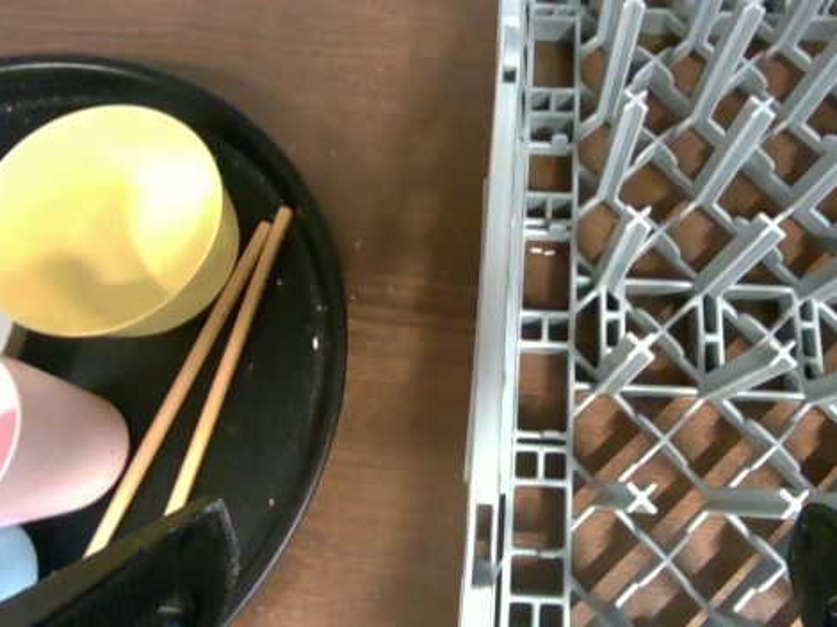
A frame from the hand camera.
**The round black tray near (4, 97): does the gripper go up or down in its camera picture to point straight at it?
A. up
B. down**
A.

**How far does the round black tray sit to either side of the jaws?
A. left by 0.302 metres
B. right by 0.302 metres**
A.

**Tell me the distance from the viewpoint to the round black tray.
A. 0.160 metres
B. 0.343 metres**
B.

